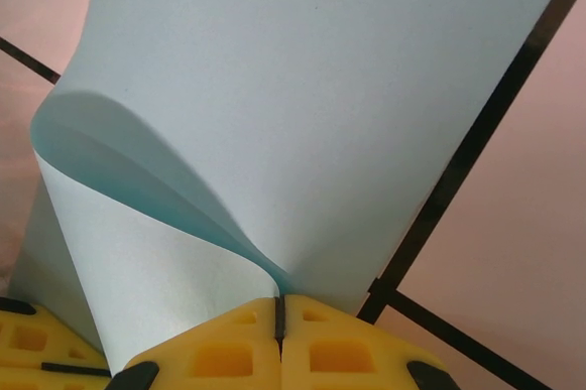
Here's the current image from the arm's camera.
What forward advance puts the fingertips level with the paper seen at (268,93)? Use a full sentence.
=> To be level with the paper seen at (268,93), the gripper must still advance 21 mm.
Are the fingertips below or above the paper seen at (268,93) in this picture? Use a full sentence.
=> In the picture, the fingertips are below the paper seen at (268,93).
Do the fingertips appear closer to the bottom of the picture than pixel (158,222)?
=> Yes.
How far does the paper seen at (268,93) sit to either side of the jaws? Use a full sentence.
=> The horizontal offset in the image from the tool tip to the paper seen at (268,93) is 3 mm left.
